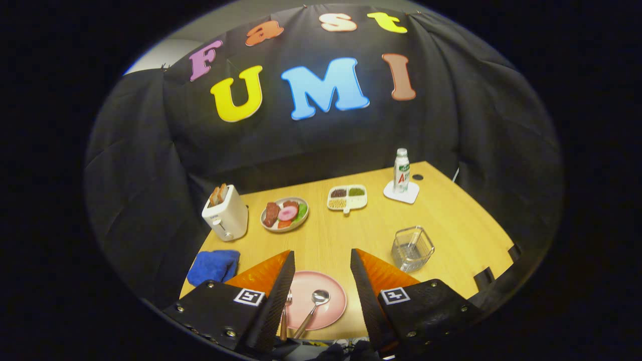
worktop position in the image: (346, 235)
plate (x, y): (328, 306)
